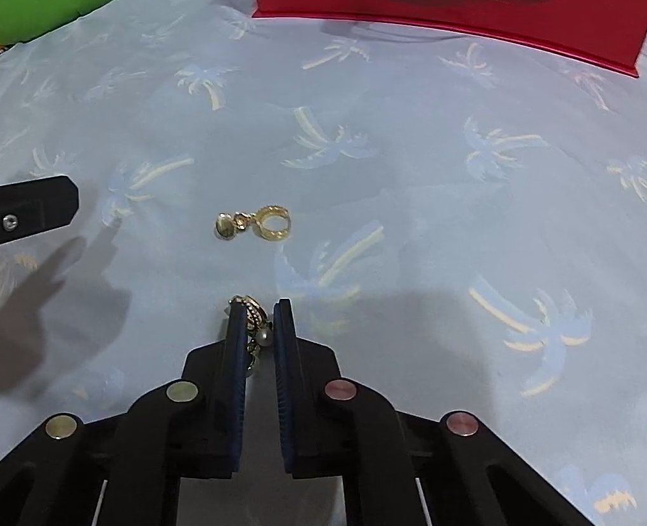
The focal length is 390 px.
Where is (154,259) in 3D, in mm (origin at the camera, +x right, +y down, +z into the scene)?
(-69, -1, 150)

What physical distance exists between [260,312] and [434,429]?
7.5 centimetres

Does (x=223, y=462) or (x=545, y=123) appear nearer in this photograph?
(x=223, y=462)

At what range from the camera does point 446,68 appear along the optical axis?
21.3 centimetres

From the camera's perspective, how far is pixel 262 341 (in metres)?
0.128

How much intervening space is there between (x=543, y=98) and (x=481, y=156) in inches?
3.11

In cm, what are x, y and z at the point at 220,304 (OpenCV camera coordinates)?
(-3.6, 1.5, 13.8)

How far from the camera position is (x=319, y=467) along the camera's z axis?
0.229 ft

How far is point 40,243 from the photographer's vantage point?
159mm

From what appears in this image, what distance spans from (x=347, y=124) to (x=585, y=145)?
0.133 m

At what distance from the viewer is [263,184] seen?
168 mm

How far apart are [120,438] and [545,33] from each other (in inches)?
12.64

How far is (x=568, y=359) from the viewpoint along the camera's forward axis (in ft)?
0.383

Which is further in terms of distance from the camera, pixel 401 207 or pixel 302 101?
pixel 302 101

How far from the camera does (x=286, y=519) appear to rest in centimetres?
9.7

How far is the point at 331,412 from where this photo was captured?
0.078 metres

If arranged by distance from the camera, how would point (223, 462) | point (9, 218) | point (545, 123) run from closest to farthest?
1. point (223, 462)
2. point (9, 218)
3. point (545, 123)

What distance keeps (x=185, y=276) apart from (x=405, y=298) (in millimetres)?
82

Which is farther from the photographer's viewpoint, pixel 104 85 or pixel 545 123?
pixel 104 85

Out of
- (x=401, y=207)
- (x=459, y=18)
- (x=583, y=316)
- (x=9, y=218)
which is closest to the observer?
(x=9, y=218)

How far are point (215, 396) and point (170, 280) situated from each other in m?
0.077

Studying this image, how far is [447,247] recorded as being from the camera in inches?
5.71

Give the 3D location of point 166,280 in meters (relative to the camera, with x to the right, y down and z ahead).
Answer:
(-0.061, 0.008, 0.145)
